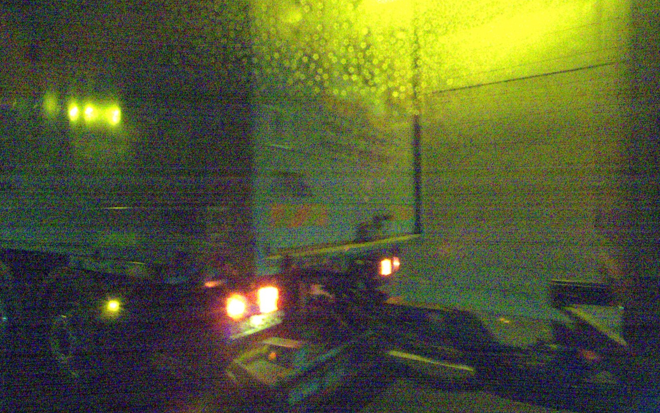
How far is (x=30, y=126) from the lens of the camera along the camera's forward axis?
3.41m

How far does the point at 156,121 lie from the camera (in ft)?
8.13

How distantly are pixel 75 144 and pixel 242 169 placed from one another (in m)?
1.73

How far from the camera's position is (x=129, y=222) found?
2610 millimetres

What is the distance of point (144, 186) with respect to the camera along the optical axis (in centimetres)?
253

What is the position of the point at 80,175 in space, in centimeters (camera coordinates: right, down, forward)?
(-184, -22, 295)

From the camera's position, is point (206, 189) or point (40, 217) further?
point (40, 217)

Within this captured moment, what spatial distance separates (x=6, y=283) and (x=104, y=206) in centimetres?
185

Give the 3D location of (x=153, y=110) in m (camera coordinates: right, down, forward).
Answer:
(-1.10, -0.57, 2.49)

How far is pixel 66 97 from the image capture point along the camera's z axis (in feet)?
10.1

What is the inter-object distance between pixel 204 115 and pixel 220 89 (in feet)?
0.63

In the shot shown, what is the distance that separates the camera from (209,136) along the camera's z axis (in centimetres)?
223

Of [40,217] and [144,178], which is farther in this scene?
[40,217]

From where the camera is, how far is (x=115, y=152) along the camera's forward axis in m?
2.72

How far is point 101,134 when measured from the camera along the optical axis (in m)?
2.81

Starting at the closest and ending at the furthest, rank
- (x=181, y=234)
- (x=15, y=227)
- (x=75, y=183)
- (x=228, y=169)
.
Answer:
1. (x=228, y=169)
2. (x=181, y=234)
3. (x=75, y=183)
4. (x=15, y=227)

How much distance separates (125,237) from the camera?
263 centimetres

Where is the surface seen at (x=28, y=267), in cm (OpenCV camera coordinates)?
(-292, 57, 386)

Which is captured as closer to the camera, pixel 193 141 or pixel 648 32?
pixel 648 32

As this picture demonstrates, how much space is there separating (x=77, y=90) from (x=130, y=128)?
733 millimetres

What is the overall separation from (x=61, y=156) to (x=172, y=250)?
1515mm

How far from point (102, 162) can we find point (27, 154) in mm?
1201

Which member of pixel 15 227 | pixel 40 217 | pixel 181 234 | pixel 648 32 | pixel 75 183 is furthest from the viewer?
pixel 15 227
